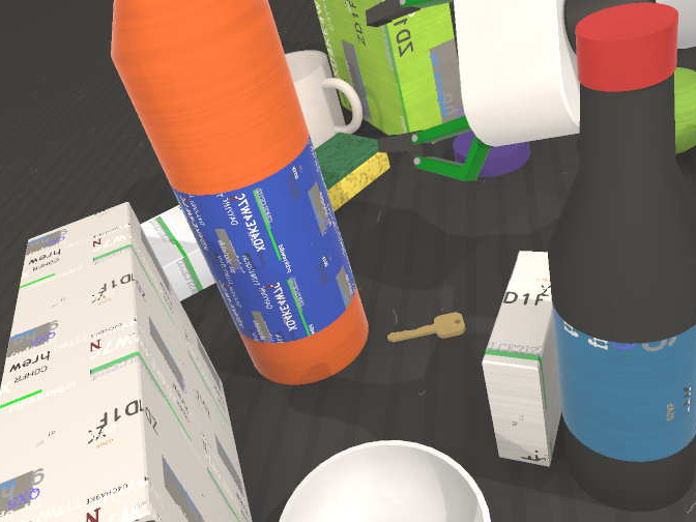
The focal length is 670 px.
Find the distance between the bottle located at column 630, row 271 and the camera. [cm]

25.0

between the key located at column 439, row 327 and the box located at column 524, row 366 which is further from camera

key

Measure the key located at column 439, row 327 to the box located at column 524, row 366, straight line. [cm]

14.1

